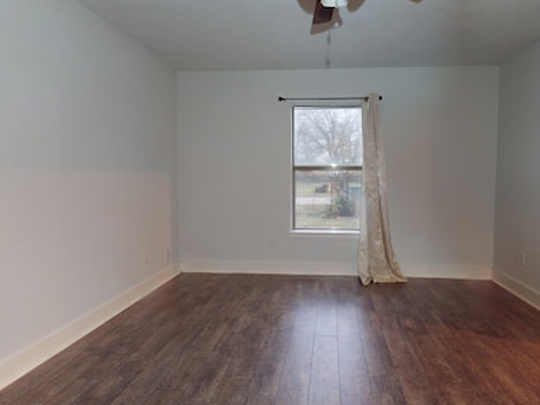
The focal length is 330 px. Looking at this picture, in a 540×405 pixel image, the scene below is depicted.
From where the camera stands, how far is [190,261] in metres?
3.96

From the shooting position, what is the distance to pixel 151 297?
3.22 meters

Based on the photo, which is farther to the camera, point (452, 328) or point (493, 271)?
point (493, 271)

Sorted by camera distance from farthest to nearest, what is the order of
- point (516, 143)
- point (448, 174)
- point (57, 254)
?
point (448, 174)
point (516, 143)
point (57, 254)

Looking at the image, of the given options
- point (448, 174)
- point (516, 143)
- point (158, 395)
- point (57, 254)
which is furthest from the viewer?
point (448, 174)

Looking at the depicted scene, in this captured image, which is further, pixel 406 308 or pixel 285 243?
pixel 285 243

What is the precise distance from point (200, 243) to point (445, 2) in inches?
129

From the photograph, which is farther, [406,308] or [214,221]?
[214,221]

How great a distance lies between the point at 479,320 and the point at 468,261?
3.71 ft

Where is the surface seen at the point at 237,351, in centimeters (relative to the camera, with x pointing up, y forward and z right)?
(-94, 218, -18)

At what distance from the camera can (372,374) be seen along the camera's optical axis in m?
1.84

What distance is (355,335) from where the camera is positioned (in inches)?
89.8

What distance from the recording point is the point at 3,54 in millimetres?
1908

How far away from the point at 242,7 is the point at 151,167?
5.78 feet

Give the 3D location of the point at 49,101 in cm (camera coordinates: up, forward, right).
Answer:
(62, 219, -132)

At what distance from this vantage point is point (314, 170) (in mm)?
3682

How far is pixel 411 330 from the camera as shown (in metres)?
2.32

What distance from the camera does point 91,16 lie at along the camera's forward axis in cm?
249

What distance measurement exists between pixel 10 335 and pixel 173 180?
81.1 inches

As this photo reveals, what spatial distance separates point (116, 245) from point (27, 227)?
0.82 meters

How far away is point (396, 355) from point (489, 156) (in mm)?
2468

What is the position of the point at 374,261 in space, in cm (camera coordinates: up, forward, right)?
(-62, 341, 114)

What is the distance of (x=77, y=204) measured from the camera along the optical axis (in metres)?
2.43
